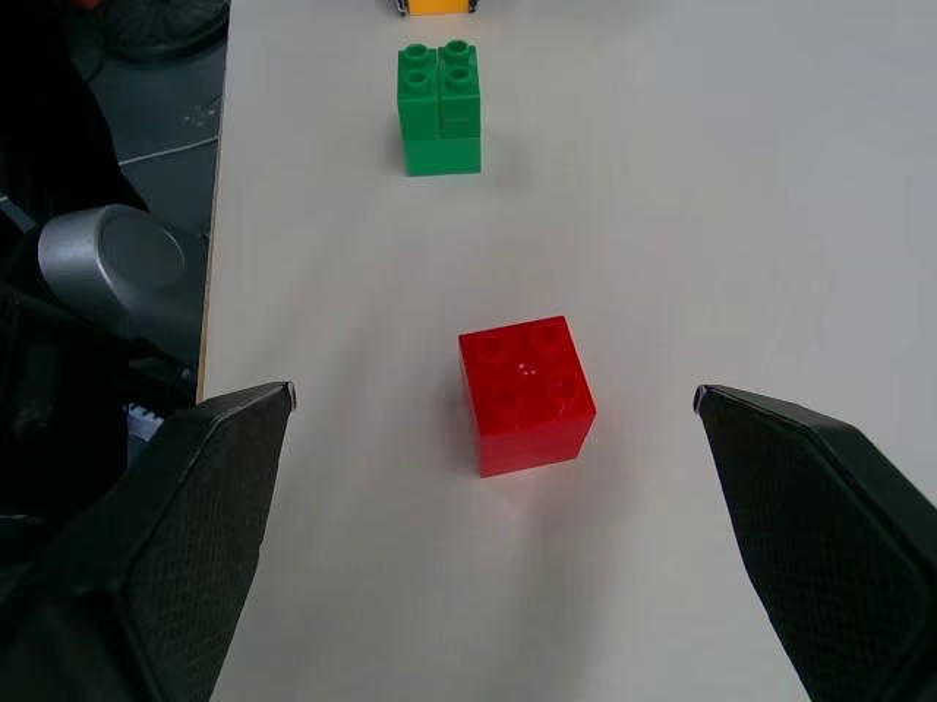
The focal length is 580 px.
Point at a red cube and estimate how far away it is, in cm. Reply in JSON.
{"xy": [524, 386], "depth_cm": 14.8}
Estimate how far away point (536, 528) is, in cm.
16.7
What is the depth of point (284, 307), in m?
0.208
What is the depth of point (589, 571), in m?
0.161
